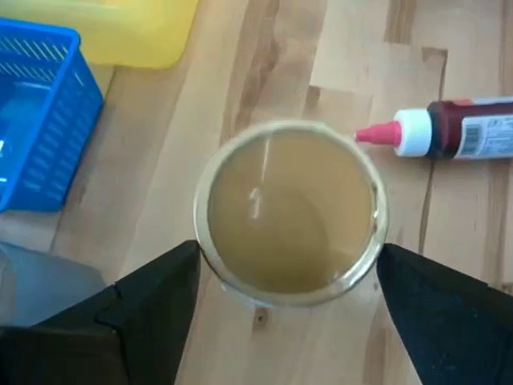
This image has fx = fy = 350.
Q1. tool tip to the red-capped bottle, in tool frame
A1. Right: 11.3 cm / up: 2.8 cm / forward: 8.8 cm.

